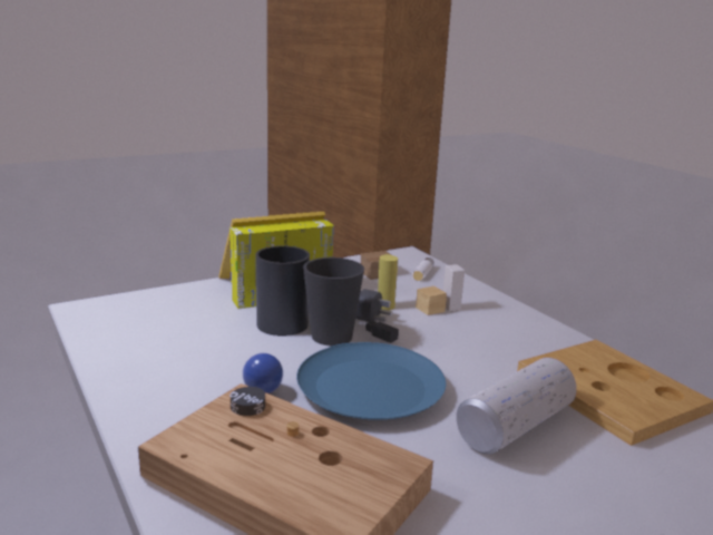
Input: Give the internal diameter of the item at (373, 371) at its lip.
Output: 15.7 cm
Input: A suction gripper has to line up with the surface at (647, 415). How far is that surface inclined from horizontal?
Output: 0 degrees
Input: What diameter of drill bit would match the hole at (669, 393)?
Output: 2.9 cm
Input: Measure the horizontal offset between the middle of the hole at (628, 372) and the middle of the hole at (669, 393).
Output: 5.1 cm
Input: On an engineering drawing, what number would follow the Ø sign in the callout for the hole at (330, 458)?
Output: 2.0 cm
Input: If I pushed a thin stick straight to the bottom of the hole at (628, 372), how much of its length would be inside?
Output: 0.8 cm
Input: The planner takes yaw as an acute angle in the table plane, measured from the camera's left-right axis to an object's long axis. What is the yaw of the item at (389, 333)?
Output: 40 degrees
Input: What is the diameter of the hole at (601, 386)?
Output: 2.1 cm
